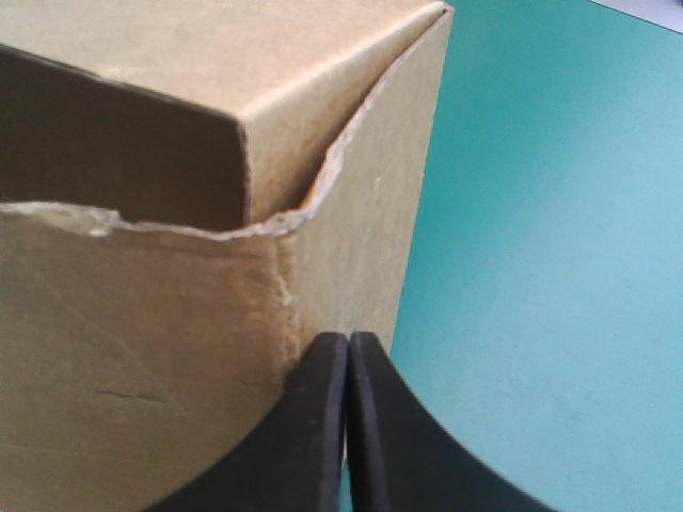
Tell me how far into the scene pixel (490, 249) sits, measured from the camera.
0.312 m
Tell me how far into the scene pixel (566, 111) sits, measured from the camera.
0.374 m
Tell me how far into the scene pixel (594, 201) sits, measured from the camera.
0.328 m
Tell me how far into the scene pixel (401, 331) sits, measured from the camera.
0.285 m
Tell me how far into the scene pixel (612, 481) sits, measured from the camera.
0.238 m
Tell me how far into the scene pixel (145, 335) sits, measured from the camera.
0.096 m
